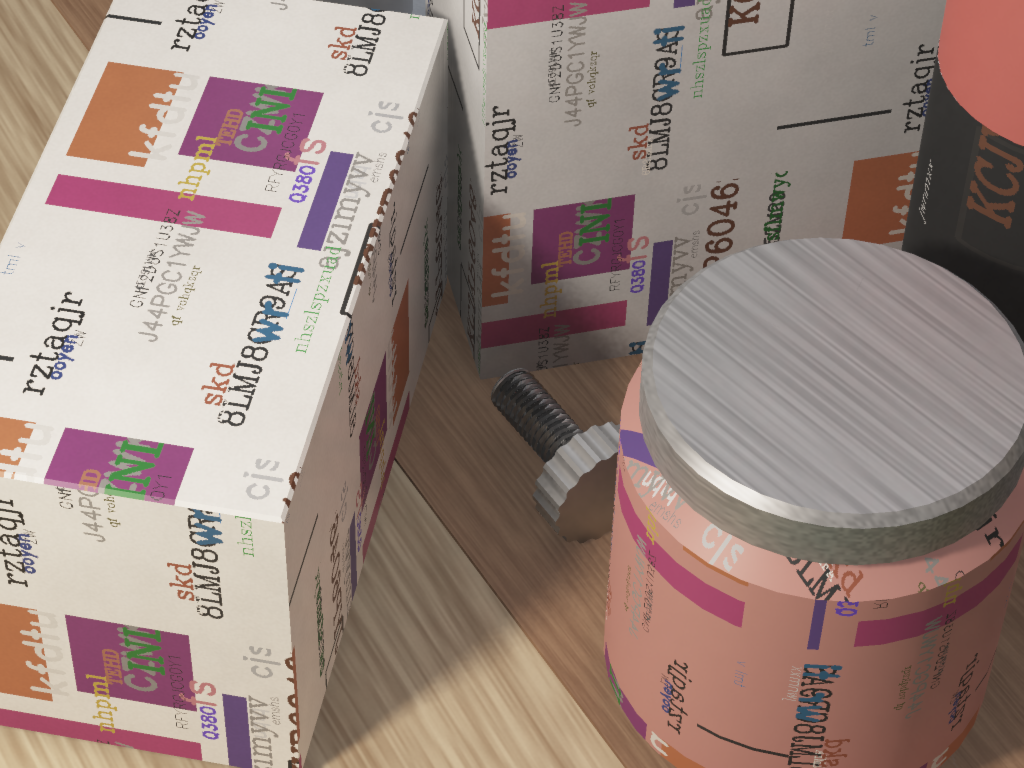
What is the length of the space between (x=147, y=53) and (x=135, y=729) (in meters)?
0.152

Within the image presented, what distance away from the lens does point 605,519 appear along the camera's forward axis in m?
0.625

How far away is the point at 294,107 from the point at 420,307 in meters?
0.070

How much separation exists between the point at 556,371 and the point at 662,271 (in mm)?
39

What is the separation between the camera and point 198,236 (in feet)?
1.869

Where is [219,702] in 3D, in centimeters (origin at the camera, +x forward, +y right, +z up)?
(56.6, -6.2, -6.7)

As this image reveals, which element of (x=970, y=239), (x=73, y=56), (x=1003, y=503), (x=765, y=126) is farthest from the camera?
(x=73, y=56)

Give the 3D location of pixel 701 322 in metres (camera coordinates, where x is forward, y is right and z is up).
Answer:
(0.542, 0.038, 0.012)

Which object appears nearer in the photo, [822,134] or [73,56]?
[822,134]

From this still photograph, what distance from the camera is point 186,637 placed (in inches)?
21.70

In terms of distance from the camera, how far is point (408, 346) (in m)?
0.638

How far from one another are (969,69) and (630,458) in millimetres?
107

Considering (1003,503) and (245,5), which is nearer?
(1003,503)

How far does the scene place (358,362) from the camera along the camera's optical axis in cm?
57.3

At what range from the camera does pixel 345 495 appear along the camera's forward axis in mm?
583

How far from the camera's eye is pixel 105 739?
0.585 m

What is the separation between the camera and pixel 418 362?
2.158 ft
